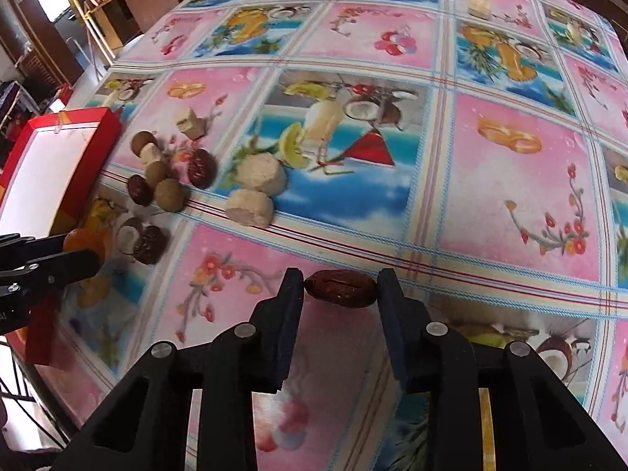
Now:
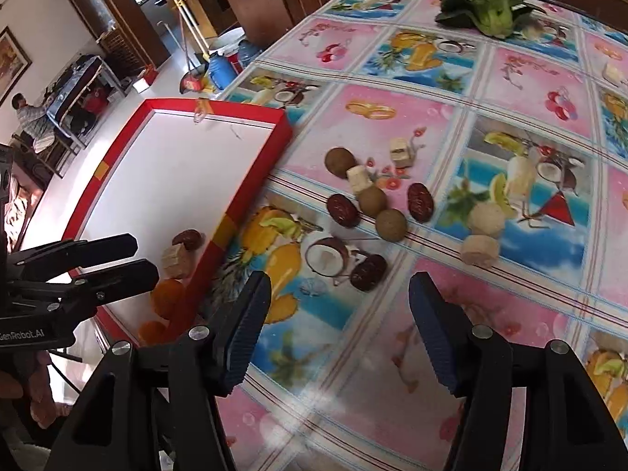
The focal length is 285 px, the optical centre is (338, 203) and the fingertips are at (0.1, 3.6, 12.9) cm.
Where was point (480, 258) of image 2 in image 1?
[245, 216]
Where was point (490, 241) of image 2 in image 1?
[247, 194]
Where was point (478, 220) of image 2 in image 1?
[243, 174]
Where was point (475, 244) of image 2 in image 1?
[232, 200]
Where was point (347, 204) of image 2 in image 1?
[141, 183]
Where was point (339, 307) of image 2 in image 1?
[136, 282]
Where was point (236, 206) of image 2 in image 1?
[70, 202]
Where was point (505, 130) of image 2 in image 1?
[311, 77]
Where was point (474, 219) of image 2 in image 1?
[240, 174]
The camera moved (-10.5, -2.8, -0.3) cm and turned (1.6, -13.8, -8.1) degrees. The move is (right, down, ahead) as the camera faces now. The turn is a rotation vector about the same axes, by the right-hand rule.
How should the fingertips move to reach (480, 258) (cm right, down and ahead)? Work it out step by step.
Same point in image 1: (245, 216)
Lens distortion: too large to triangulate
Estimated depth ≈ 16.2 cm
Right of the camera ≈ 9.0 cm
Down from the camera ≈ 3.5 cm
From the fingertips = (right, down, depth) - fingertips = (9.0, 3.5, 16.2) - (0.1, 3.6, 12.9) = (8.9, -0.1, 3.3) cm
Between the fingers? no
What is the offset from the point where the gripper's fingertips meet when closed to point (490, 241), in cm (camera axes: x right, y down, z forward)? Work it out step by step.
Same point in image 1: (247, 194)
Lens distortion: too large to triangulate
Estimated depth ≈ 15.9 cm
Right of the camera ≈ 9.5 cm
Down from the camera ≈ 2.4 cm
From the fingertips = (right, down, depth) - fingertips = (9.5, 2.4, 15.9) - (0.1, 3.6, 12.9) = (9.4, -1.2, 3.0) cm
Between the fingers? no
